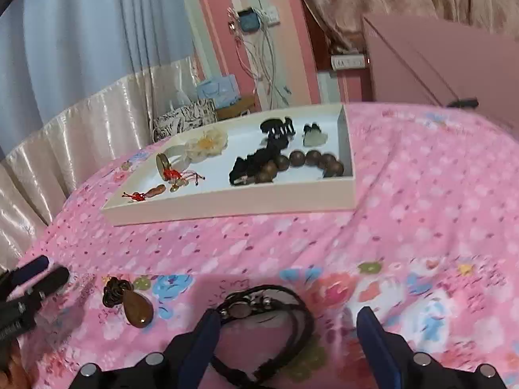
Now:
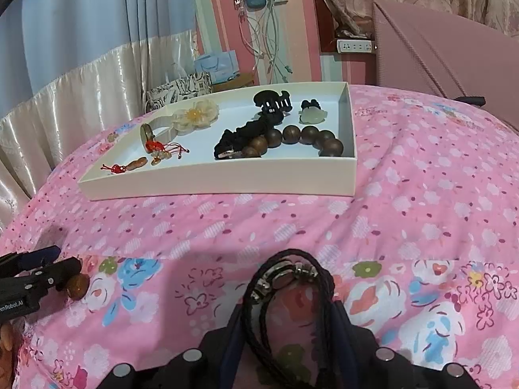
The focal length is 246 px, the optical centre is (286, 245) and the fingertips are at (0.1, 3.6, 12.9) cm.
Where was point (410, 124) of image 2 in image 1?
[403, 138]
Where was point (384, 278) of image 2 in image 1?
[384, 274]
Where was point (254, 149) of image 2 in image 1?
[265, 174]
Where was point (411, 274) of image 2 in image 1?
[408, 270]
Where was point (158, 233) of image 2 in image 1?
[186, 252]
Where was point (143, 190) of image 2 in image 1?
[167, 215]
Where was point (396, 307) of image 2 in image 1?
[396, 297]
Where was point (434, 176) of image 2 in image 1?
[426, 185]
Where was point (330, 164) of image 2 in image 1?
[333, 184]
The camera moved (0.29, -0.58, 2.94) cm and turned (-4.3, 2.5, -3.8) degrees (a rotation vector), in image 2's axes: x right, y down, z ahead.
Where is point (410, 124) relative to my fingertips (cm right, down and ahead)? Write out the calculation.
In image 1: (403, 138)
Lens distortion: too large to triangulate
Estimated depth ≈ 23.8 cm
Right of the camera ≈ 14.6 cm
Down from the camera ≈ -14.2 cm
From the fingertips = (right, down, depth) - fingertips = (14.6, -14.2, 23.8) - (0.1, 3.6, 12.9) = (14.5, -17.8, 10.9) cm
Between the fingers? no
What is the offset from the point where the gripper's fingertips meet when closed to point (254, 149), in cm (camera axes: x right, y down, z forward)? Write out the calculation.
In image 1: (265, 174)
Lens distortion: small
With the camera's turn undone = (265, 174) rotated by (4.3, -2.5, 3.8) degrees = (259, 152)
Shift in x = 259 - 254 = 5 px, too small to triangulate
Estimated depth ≈ 21.7 cm
Right of the camera ≈ -3.1 cm
Down from the camera ≈ -9.0 cm
From the fingertips = (right, down, depth) - fingertips = (-3.1, -9.0, 21.7) - (0.1, 3.6, 12.9) = (-3.2, -12.6, 8.8) cm
Between the fingers? no
